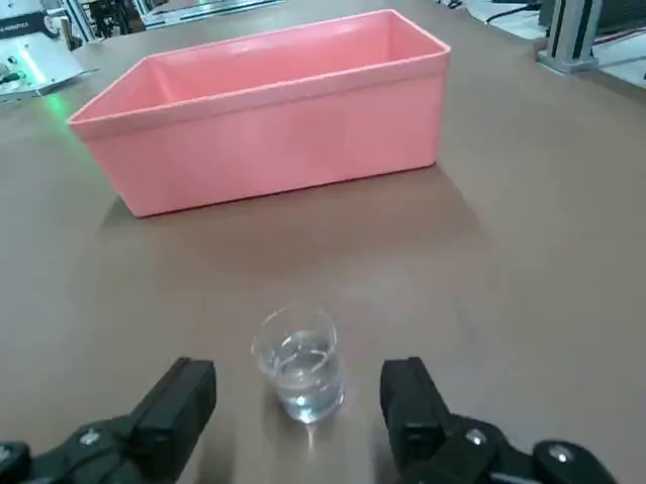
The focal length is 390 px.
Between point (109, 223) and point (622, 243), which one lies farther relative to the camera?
point (109, 223)

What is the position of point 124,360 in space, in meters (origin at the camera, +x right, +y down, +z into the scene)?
(-0.126, 0.075, 0.247)

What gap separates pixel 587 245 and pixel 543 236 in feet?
0.089

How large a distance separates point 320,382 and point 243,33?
1.171 metres

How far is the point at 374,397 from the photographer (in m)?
0.201

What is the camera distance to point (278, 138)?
337 millimetres

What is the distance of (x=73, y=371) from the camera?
24.6 centimetres

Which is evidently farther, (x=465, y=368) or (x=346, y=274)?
(x=346, y=274)

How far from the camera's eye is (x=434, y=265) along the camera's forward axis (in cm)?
27.0

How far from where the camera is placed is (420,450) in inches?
4.05

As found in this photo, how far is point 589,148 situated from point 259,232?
0.310 m

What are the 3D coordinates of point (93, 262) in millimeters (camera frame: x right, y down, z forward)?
(-199, 18, 338)

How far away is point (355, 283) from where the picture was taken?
0.267 metres

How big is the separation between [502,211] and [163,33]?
1.481 m

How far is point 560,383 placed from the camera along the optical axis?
19.0cm

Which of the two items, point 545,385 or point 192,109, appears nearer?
point 545,385

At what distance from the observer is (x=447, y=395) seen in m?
0.195
